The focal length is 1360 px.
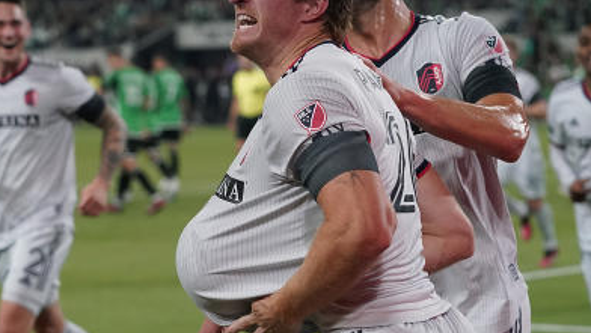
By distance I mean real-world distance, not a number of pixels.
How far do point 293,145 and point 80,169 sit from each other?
2631 cm

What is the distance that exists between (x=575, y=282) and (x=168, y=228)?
703cm

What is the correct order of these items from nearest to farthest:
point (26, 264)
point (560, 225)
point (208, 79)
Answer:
1. point (26, 264)
2. point (560, 225)
3. point (208, 79)

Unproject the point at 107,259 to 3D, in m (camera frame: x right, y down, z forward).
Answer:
(-2.22, 1.11, 16.12)

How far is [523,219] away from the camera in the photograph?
1732cm

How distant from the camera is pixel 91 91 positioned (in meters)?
8.62

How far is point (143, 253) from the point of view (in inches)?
653

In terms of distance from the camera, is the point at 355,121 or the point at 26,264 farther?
the point at 26,264

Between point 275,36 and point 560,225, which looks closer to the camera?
point 275,36

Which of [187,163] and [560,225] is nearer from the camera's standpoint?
[560,225]

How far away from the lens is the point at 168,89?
2419 cm

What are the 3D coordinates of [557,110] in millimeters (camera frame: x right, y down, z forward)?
(1878, -401, 9741)

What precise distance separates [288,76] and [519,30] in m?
44.1

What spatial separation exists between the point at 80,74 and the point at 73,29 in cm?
5163

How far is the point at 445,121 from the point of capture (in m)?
4.11

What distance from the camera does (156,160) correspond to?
2264cm

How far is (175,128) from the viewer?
79.9 feet

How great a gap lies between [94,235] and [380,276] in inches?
607

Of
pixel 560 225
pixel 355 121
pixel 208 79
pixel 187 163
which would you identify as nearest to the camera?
pixel 355 121

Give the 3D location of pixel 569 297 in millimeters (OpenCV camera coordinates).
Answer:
(2613, 1252, 12976)

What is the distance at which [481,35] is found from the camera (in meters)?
4.76

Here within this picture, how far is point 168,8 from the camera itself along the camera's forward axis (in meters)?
59.3

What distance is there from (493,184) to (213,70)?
47029 mm
